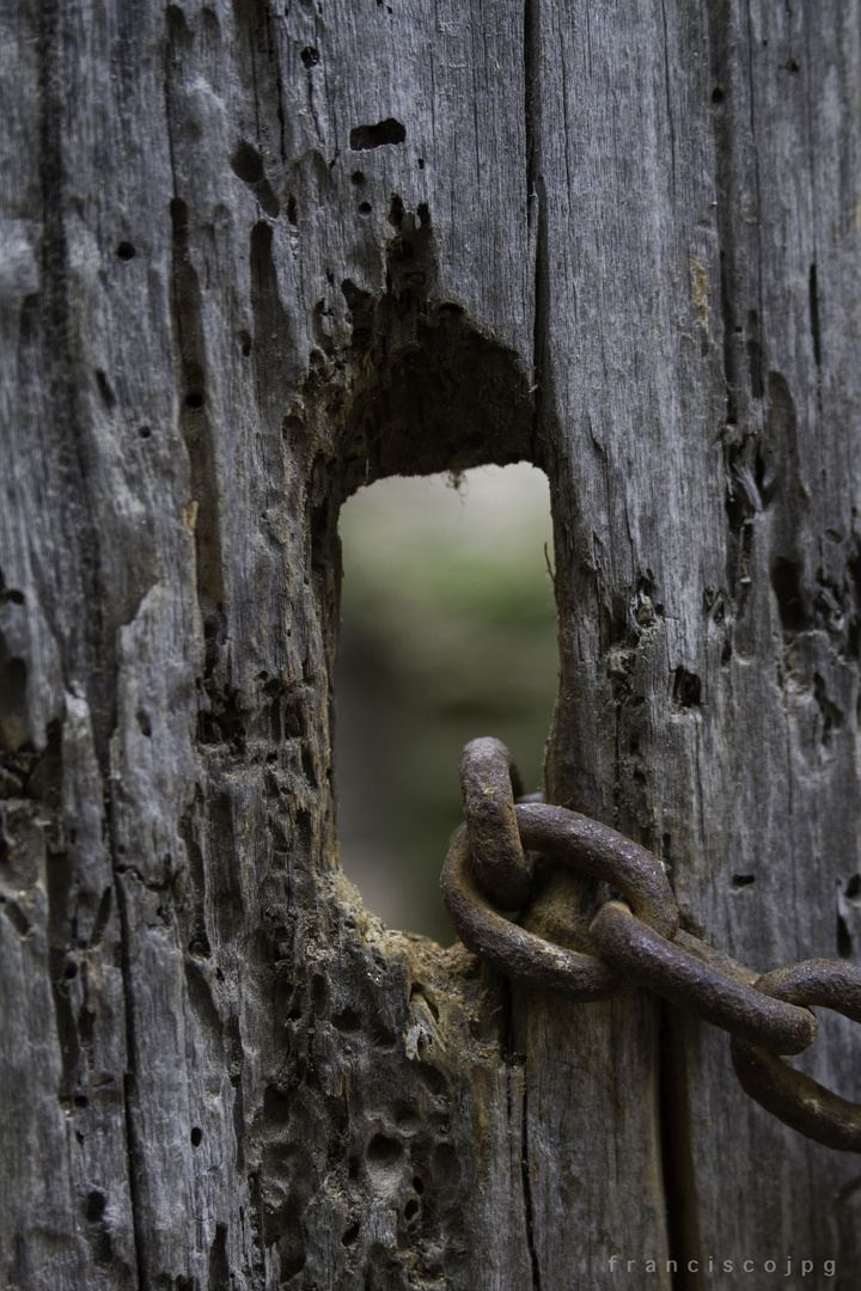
Give me the depth of the rusted metal link at (578,855). 21.0 centimetres or so.
